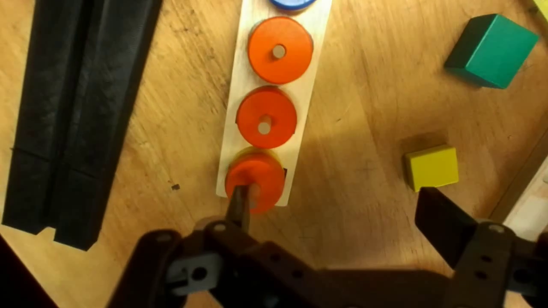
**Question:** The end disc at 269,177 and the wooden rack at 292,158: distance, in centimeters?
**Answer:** roughly 3.4 cm

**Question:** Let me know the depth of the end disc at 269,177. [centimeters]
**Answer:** roughly 18.9 cm

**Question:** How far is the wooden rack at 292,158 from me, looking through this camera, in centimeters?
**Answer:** roughly 21.7 cm

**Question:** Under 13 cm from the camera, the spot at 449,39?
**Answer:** no

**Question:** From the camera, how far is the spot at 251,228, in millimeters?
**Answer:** roughly 247 mm

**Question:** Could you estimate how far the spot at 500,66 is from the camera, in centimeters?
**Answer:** roughly 18.9 cm

